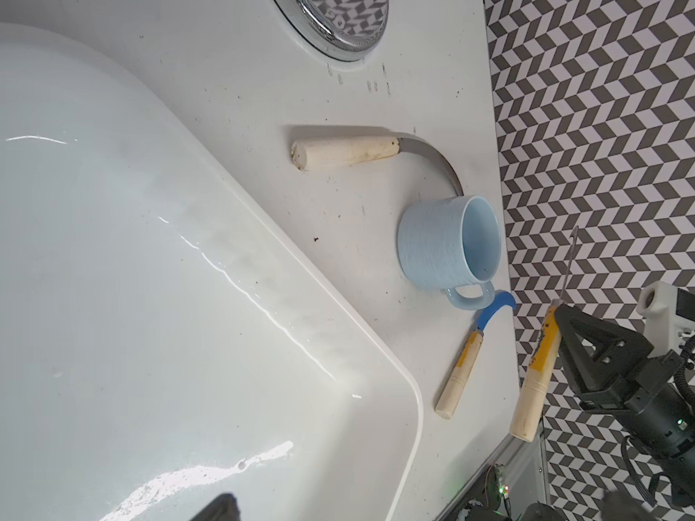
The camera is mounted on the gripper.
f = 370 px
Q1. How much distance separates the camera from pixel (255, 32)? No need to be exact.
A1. 0.33m or so.

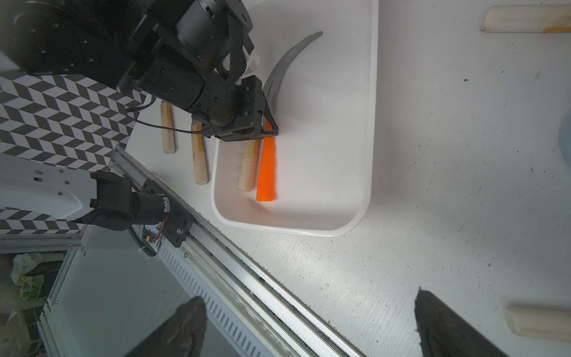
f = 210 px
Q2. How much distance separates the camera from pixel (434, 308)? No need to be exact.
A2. 0.07m or so.

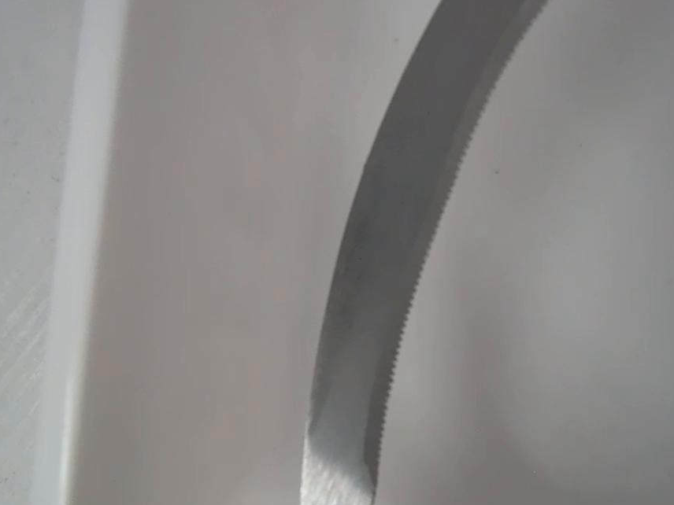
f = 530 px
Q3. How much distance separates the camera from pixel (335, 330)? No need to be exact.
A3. 0.08m or so.

